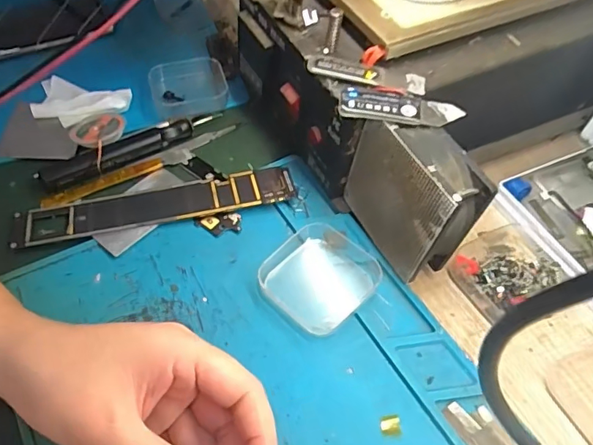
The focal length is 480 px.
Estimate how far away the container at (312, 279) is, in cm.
30.8
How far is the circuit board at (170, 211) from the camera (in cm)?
34.8
